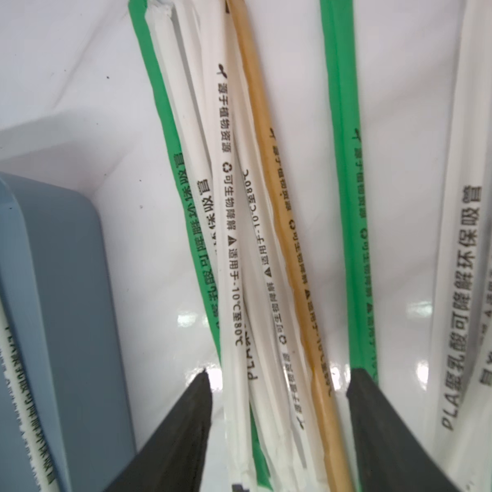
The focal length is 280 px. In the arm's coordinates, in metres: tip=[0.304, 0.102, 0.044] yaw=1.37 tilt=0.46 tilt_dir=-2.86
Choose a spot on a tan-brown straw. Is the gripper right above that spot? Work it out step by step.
Tan-brown straw: pixel (276, 192)
Spot straight below the gripper: (297, 355)
Error right in the image ≈ -0.009 m
Error up in the image ≈ 0.069 m
Image right, in the arm's axes = (cos(yaw), sin(yaw)) = (cos(1.37), sin(1.37)) = (0.199, 0.980)
Image up, in the arm's axes = (-sin(yaw), cos(yaw)) = (-0.980, 0.199)
Move = error right * image right + error up * image up = -0.009 * (0.199, 0.980) + 0.069 * (-0.980, 0.199) = (-0.069, 0.005) m
Goal = tip + move = (0.304, 0.102) + (-0.069, 0.005) = (0.235, 0.107) m
Distance to move = sqrt((-0.069)^2 + 0.005^2) = 0.069 m
Lined up (within 0.02 m)? 0.069 >= 0.02, so no
